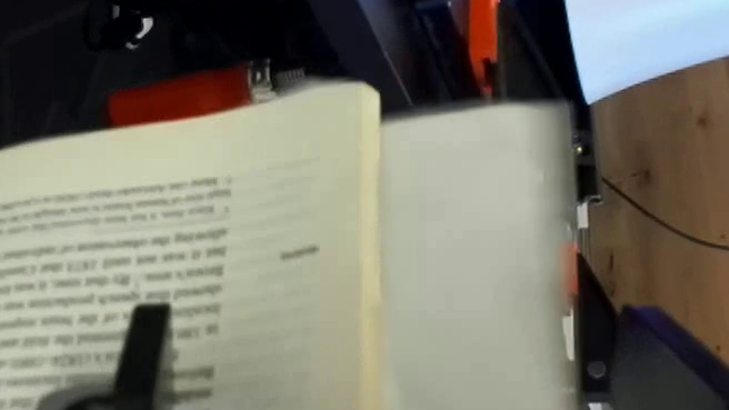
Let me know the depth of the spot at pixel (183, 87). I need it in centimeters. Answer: roughly 38.4 centimeters
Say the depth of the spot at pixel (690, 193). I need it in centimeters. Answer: roughly 248.6 centimeters
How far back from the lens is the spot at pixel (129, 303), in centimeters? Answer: roughly 17.9 centimeters
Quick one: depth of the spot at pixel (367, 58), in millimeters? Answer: roughly 270 millimeters
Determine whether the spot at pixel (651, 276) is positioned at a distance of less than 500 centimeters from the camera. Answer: yep
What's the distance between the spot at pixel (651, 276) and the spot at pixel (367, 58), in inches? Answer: roughly 91.1 inches
